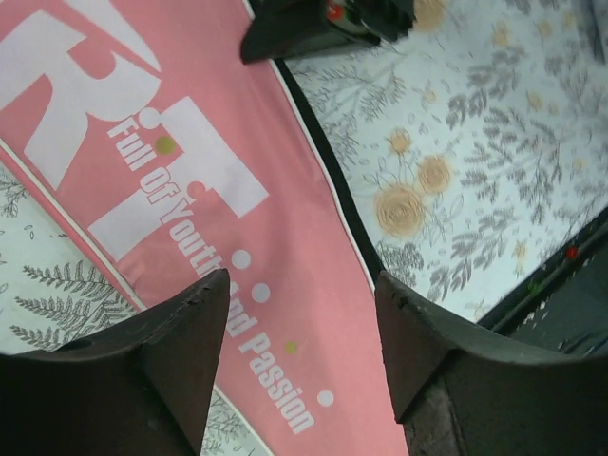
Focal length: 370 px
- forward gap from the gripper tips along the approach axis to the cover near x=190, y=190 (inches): 3.5
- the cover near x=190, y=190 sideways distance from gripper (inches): left by 2.8
